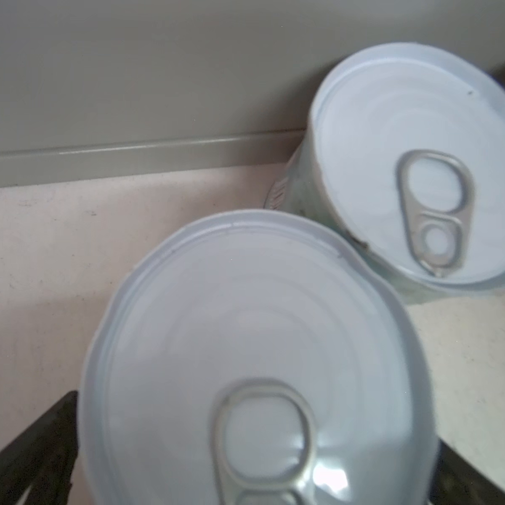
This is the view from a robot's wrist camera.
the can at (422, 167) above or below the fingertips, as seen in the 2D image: Above.
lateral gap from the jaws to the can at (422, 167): 6 cm right.
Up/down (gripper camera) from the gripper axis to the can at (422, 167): Up.
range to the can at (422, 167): 8 cm.
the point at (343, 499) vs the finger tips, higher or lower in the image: Lower.
